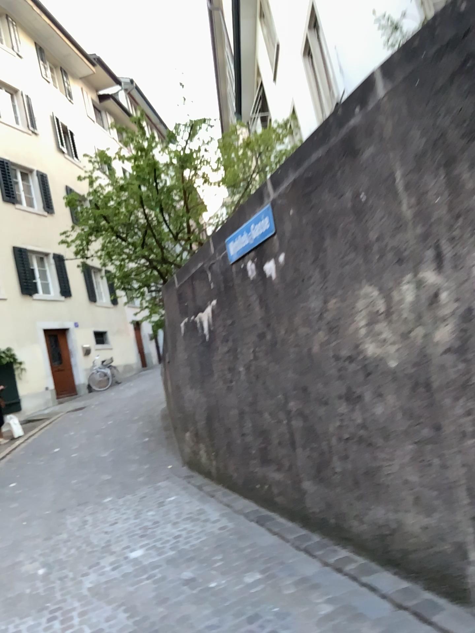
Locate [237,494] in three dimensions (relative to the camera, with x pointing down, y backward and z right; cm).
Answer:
(159, -456, 1)

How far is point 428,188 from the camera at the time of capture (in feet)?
7.47

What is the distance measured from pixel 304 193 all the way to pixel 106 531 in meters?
3.21

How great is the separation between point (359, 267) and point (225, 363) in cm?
210

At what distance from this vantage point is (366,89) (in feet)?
8.58

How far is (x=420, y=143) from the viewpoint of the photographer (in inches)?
90.2

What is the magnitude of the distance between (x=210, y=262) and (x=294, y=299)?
1.47 metres

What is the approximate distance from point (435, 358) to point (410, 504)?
0.74m

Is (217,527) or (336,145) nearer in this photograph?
(336,145)

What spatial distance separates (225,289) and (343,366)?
5.95 feet

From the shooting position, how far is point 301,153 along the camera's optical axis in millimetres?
3203

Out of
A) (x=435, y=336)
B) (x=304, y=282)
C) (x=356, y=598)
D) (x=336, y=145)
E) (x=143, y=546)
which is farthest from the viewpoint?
(x=143, y=546)

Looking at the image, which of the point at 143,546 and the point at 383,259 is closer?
the point at 383,259

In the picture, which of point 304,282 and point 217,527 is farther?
point 217,527

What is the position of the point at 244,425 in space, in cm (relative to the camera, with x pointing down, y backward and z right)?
(94, -431, 7)

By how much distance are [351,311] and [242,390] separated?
168 cm

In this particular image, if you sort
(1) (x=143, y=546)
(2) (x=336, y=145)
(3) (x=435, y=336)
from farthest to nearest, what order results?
(1) (x=143, y=546)
(2) (x=336, y=145)
(3) (x=435, y=336)

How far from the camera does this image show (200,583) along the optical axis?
122 inches

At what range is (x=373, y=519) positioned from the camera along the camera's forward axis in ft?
9.20

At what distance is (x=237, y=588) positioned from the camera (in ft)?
9.60

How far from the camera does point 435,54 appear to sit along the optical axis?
218 centimetres

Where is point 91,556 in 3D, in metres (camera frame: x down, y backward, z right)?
(1.84, -3.95, -1.08)

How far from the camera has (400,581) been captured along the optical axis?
101 inches
